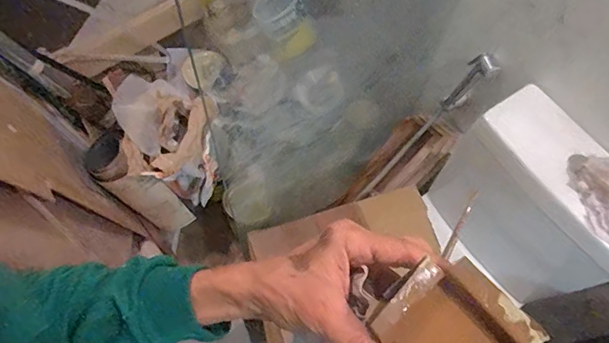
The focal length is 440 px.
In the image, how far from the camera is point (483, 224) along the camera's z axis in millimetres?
1172

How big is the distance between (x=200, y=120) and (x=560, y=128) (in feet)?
2.85

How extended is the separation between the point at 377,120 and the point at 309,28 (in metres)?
0.39

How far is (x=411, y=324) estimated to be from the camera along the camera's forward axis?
274mm

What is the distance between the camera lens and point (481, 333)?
26.6 centimetres

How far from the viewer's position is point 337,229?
301 mm

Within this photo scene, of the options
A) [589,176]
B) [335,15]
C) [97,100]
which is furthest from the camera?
[97,100]

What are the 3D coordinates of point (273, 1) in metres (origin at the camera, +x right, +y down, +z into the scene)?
(-0.105, -0.572, 1.490)

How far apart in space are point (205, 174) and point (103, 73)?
0.70 m

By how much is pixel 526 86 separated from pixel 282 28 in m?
0.85

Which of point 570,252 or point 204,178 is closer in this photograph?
point 570,252

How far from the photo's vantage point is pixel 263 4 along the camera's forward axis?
1514 mm

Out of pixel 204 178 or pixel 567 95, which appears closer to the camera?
pixel 567 95

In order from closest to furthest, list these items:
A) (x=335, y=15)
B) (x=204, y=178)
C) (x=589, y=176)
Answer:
(x=589, y=176) → (x=204, y=178) → (x=335, y=15)

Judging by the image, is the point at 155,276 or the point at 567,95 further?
the point at 567,95

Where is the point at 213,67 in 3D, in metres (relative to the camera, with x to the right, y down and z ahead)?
(-0.343, -0.393, 1.678)

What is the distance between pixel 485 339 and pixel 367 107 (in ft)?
3.89

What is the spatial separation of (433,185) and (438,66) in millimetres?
314

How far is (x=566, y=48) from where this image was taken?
32.68 inches

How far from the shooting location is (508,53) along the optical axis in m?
0.96

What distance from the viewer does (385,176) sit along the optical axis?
4.215ft

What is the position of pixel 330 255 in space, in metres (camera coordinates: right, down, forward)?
(0.017, 0.056, 0.295)

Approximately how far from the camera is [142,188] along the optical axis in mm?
1390
